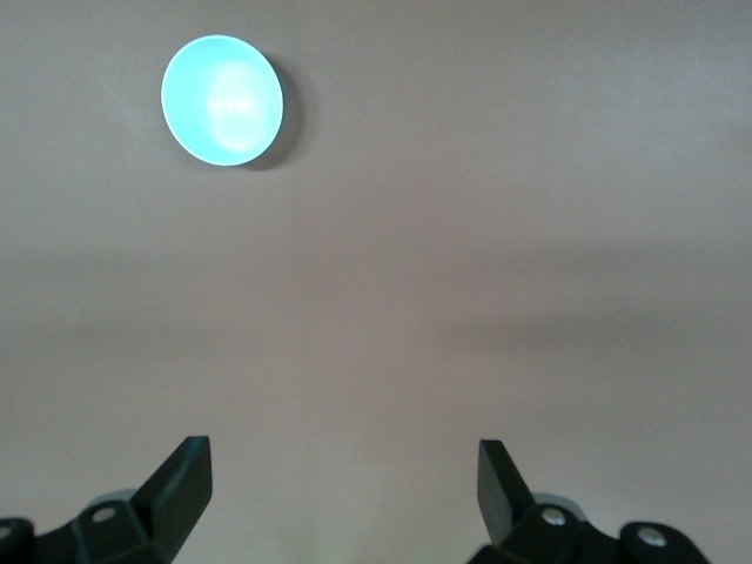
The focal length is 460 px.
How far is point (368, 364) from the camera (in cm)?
56.1
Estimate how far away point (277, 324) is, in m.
0.550
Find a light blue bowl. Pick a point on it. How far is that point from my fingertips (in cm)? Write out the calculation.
Where the fingertips would meet: pixel (349, 449), depth ≈ 16.4 cm
Light blue bowl: pixel (220, 87), depth ≈ 47.4 cm
Ahead = object depth − fingertip depth = 47.4 − 16.4 = 31.0 cm
Right of the fingertips ≈ -15.6 cm
Down from the fingertips ≈ -26.6 cm
Total distance = √(ahead² + right² + down²) = √(31.0² + (-15.6)² + (-26.6)²) = 43.7 cm
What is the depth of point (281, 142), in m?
0.494
